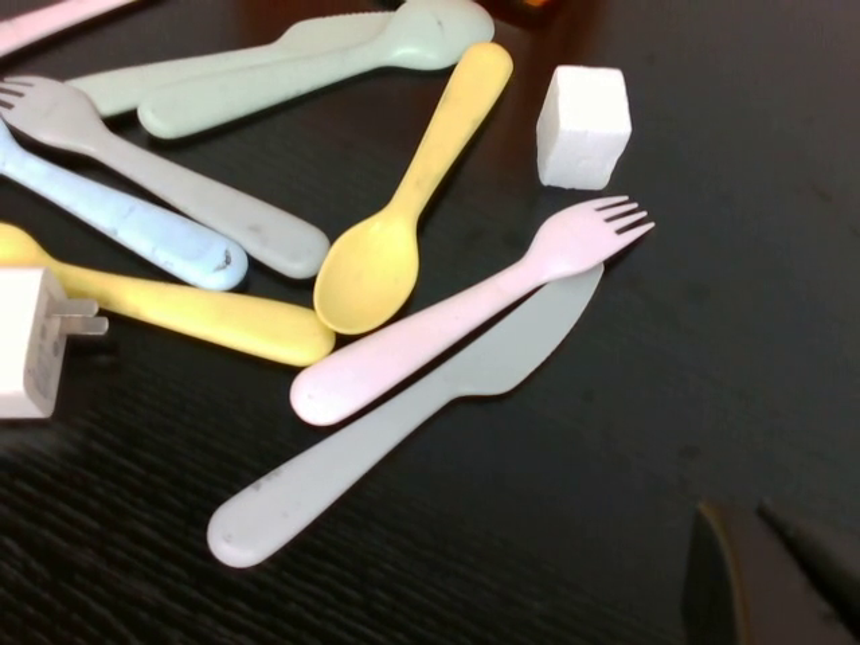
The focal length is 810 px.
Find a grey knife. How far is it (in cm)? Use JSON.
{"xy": [264, 516], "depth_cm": 25.3}
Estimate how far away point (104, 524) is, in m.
0.255
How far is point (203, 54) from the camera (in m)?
0.347
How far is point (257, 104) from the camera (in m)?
0.330
